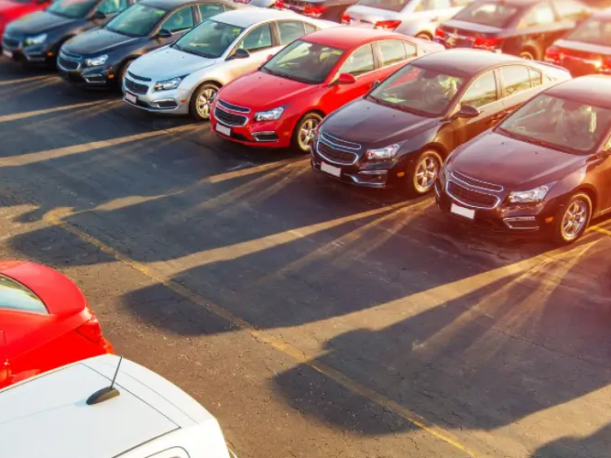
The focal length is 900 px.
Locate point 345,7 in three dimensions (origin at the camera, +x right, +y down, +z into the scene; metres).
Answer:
(0.90, -4.95, 20.17)

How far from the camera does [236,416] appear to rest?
7.23 m

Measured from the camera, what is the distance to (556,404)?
7346mm

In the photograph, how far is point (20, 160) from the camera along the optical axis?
1339 centimetres

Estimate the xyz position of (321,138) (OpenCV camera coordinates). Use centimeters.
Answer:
(22, -119, 1192)

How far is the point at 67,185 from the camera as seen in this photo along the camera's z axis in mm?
12333

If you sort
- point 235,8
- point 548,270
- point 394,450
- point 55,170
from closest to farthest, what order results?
point 394,450, point 548,270, point 55,170, point 235,8

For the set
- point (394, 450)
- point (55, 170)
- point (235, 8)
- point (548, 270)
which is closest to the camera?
point (394, 450)

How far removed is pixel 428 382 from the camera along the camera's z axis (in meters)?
7.62

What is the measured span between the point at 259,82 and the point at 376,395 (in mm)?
7387

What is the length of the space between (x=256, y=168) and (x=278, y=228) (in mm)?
2345

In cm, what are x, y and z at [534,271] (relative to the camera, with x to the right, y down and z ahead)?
(251, 47, 979)

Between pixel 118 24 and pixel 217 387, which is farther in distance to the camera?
pixel 118 24

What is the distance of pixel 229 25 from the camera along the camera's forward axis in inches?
623

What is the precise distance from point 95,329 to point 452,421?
2.85 m

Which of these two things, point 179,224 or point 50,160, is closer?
point 179,224

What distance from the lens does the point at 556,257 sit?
399 inches

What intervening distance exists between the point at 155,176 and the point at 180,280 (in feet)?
11.3

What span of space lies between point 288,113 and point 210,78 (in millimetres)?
2442

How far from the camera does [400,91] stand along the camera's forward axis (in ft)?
40.6

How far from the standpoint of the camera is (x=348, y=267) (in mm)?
9801

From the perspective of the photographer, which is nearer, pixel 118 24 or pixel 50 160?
pixel 50 160

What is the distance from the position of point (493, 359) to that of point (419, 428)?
1313mm
